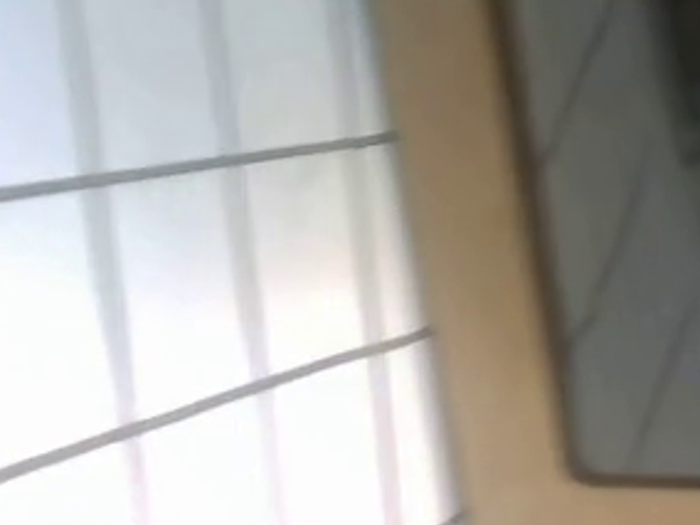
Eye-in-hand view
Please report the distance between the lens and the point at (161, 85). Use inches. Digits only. 11.6
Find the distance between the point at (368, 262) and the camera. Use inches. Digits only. 13.8
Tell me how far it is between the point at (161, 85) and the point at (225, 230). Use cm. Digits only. 3.5
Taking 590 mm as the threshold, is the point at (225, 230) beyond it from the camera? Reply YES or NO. NO
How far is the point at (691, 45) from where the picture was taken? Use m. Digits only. 0.303
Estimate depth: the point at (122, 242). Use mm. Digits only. 287
